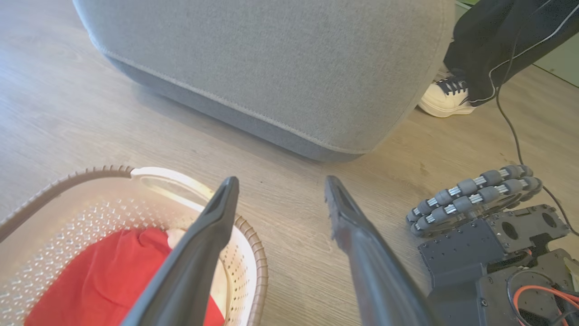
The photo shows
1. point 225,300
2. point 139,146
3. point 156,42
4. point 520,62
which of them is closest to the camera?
point 225,300

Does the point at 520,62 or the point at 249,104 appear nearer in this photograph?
the point at 249,104

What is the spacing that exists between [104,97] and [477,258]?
73.8 centimetres

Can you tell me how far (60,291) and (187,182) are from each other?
197 millimetres

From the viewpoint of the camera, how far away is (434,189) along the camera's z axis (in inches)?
21.05

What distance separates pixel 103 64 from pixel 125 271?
53.3 cm

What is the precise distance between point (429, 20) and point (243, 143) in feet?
1.224

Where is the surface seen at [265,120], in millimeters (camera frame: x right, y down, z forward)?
(-37, -59, 368)

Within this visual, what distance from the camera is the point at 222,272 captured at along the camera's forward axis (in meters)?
0.303

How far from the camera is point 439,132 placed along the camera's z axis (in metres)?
0.687

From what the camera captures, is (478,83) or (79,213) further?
(478,83)

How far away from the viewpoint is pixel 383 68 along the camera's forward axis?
257 mm

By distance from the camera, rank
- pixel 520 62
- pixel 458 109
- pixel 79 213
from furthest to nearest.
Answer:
pixel 458 109 > pixel 520 62 > pixel 79 213

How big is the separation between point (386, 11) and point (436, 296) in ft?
1.314

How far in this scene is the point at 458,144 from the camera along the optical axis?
2.207ft

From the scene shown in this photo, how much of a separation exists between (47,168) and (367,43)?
0.531 meters

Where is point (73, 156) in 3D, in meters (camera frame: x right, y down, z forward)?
(-0.383, 0.001, 0.382)

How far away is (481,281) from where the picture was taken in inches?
10.48

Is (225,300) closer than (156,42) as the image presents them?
Yes

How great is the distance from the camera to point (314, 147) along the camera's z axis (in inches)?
15.15

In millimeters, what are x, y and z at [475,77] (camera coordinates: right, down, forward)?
(577, -243, 661)

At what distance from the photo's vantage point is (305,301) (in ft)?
1.084

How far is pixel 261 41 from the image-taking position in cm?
27.6
